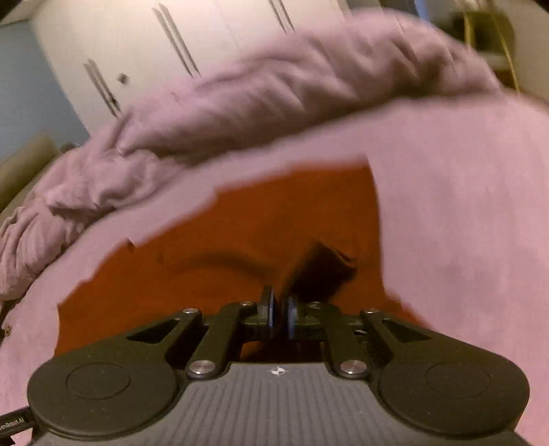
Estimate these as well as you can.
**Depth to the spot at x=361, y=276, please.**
15.4 cm

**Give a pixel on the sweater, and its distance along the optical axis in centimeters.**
x=239, y=234, 25.0 cm

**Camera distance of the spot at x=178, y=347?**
6.5 cm

